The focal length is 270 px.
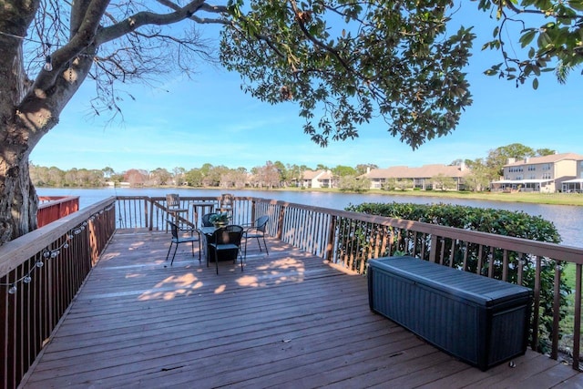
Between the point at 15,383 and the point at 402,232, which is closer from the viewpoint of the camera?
the point at 15,383

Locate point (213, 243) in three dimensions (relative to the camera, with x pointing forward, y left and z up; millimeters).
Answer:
(4270, 1219, -770)

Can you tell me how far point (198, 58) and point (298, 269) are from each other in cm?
413

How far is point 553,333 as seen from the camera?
76.2 inches

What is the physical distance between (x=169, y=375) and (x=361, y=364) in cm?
128

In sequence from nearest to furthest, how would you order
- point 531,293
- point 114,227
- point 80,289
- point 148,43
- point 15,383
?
point 15,383
point 531,293
point 80,289
point 148,43
point 114,227

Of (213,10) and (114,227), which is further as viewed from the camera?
(114,227)

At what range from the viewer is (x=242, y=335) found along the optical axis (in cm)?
228

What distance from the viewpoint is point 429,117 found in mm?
2967

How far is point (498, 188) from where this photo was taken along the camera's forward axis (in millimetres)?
40469

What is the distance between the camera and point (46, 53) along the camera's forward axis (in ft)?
10.8

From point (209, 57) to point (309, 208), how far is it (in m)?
3.33

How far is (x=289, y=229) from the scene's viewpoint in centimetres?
627

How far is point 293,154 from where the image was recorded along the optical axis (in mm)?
37219

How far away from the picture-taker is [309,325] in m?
2.48

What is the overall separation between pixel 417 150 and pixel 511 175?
47840mm

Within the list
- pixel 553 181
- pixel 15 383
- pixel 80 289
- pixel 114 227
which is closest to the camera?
pixel 15 383

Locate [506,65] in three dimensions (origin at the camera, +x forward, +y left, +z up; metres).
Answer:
(2.16, -1.70, 1.02)

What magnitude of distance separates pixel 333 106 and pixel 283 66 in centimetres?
99

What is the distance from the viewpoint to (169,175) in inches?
1129

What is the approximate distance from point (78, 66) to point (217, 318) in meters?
2.51

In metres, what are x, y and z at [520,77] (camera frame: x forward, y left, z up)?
(2.07, -1.74, 0.88)

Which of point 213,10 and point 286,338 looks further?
point 213,10
